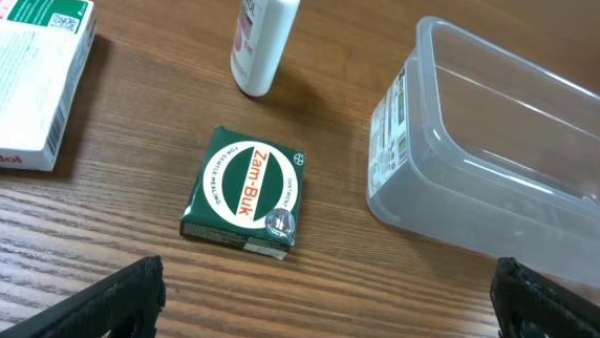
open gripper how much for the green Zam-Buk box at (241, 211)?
6.0 centimeters
